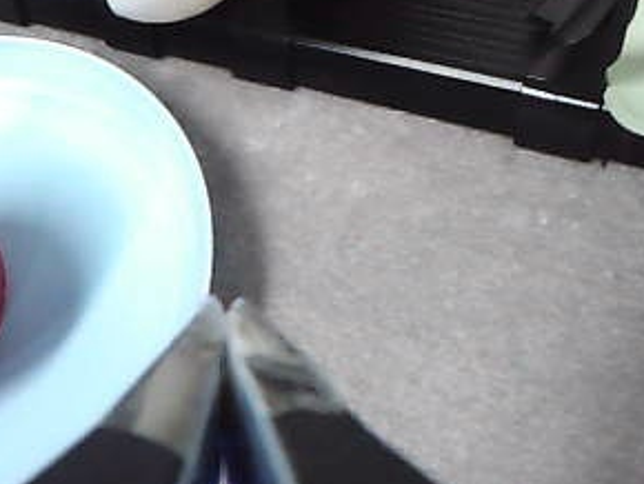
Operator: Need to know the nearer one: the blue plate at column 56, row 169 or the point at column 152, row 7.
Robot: the point at column 152, row 7
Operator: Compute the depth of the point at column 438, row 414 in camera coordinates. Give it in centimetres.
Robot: 27.7 centimetres
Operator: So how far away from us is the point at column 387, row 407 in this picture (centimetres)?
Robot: 28.0 centimetres
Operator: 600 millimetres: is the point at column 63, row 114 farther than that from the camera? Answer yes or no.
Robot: no
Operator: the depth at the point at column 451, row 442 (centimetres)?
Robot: 27.2 centimetres
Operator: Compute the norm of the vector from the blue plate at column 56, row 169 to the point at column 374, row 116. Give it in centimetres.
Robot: 10.8 centimetres
